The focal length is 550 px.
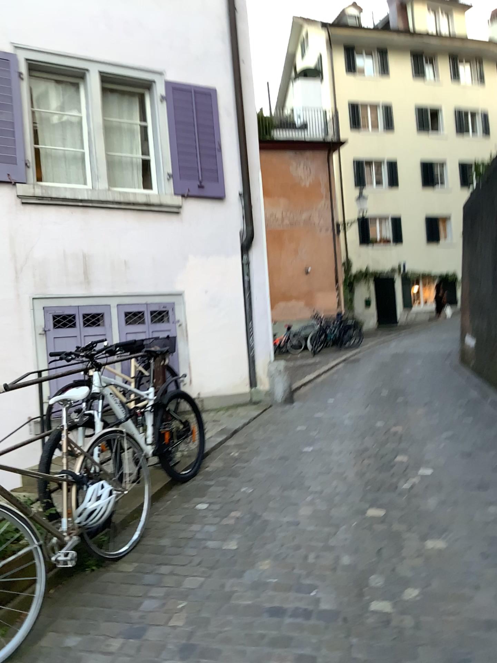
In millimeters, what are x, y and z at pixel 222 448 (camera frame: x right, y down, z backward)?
(-220, 1099, -4906)

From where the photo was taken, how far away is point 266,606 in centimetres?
243

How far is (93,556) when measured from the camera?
2.87 metres

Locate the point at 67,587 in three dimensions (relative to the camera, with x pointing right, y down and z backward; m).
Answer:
(-0.86, 1.25, -2.63)

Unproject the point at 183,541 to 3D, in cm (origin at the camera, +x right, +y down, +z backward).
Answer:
(-36, 122, -312)

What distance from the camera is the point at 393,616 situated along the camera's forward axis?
7.52 ft

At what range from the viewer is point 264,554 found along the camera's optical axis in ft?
9.55

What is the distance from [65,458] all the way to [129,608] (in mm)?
878

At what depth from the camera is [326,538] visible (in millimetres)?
3053

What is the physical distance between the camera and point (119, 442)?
10.5 feet

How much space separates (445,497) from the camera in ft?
11.6

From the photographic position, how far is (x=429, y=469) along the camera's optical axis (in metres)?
4.05

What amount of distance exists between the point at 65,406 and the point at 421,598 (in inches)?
77.4

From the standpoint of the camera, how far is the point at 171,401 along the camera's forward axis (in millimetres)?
4156
